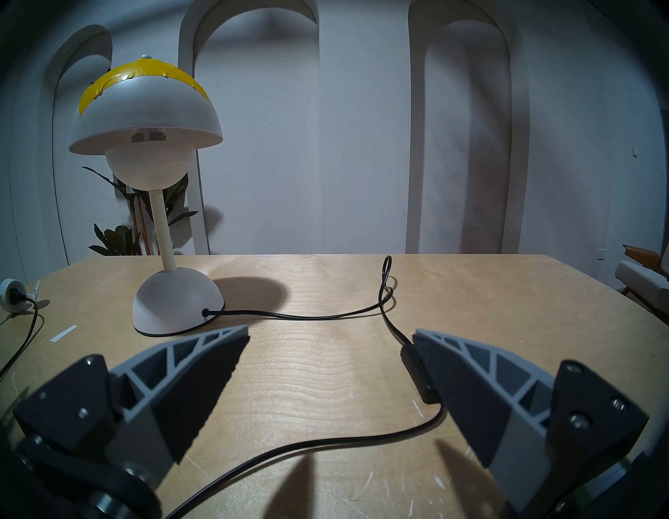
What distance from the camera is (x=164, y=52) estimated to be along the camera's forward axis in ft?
3.94

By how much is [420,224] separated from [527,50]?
1473mm

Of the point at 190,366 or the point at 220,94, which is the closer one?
the point at 190,366

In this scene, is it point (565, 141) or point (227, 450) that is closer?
point (227, 450)

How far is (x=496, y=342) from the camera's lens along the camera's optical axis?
0.25 meters

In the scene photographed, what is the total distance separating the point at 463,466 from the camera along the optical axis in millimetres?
134

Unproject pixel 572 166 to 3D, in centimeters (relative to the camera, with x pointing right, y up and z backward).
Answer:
(177.7, 66.8, -153.3)

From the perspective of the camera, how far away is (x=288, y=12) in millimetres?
1361

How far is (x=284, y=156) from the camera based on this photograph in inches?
62.65

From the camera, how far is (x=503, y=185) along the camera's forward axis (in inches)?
69.22

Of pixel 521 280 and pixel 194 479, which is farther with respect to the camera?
pixel 521 280

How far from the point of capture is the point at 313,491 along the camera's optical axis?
12.6cm

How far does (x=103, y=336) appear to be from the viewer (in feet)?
0.87

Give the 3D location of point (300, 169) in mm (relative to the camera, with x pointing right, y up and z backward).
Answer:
(-196, 567, -1614)

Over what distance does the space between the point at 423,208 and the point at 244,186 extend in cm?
123.3

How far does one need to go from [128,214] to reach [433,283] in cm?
180.5

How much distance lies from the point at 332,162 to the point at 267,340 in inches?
55.04
